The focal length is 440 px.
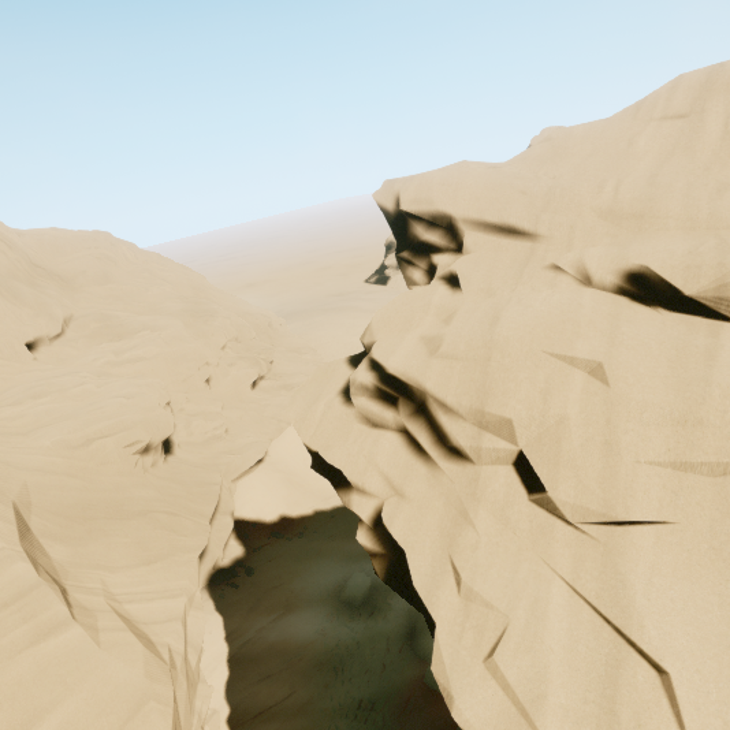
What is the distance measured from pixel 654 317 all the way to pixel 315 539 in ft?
85.3

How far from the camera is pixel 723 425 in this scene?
4288 millimetres

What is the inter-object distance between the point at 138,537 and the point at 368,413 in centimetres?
1471

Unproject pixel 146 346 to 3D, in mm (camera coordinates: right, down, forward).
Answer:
(-14200, -1178, 28039)

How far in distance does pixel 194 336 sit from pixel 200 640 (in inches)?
846

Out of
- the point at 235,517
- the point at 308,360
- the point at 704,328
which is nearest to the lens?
the point at 704,328

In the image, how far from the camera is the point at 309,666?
18.9 m

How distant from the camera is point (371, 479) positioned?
644 cm

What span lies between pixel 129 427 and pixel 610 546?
2092 centimetres

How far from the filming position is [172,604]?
14985mm

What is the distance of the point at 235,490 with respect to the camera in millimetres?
29008

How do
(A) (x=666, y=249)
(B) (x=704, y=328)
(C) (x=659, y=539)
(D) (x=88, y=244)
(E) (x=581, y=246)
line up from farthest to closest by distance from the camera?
1. (D) (x=88, y=244)
2. (E) (x=581, y=246)
3. (A) (x=666, y=249)
4. (B) (x=704, y=328)
5. (C) (x=659, y=539)

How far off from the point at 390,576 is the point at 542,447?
2.61 m

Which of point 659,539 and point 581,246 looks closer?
point 659,539

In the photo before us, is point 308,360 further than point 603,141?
Yes

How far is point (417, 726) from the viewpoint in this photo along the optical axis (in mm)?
15819

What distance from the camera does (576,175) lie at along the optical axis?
289 inches

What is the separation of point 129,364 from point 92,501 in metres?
11.9

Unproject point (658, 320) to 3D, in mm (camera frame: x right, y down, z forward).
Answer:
(3421, -516, 5210)

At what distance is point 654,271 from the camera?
5.37 metres

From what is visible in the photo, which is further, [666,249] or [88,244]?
[88,244]

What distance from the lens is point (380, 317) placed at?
307 inches

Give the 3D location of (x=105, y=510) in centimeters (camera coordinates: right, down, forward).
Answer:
(-1021, 574, 1693)
